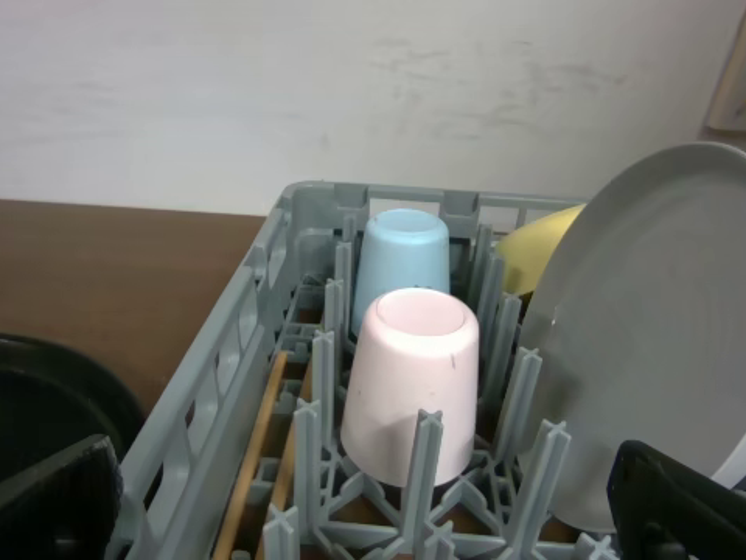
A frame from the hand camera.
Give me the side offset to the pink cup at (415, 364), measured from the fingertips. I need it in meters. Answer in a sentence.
Compared with the fingertips, the pink cup at (415, 364) sits off to the side by 0.026 m right.
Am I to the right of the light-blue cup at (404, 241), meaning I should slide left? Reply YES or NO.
NO.
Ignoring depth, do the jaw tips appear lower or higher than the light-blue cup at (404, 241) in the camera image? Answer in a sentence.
In the camera image, the jaw tips appear lower than the light-blue cup at (404, 241).
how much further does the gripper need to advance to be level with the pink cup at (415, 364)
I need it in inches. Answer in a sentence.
The approach-axis offset between the TCP and the pink cup at (415, 364) is 4.8 in.
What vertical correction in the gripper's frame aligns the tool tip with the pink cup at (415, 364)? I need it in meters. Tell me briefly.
Move the gripper 0.060 m down.
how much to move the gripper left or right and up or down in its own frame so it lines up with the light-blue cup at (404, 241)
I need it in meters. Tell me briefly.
The gripper should go 0.029 m right and 0.043 m down.
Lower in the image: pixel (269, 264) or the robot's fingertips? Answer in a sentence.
In the image, the robot's fingertips appear lower than pixel (269, 264).
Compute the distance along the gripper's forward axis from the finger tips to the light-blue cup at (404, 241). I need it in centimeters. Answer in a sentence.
Ignoring sideways offset, the light-blue cup at (404, 241) is ahead of the fingertips along the approach axis by 23.6 cm.
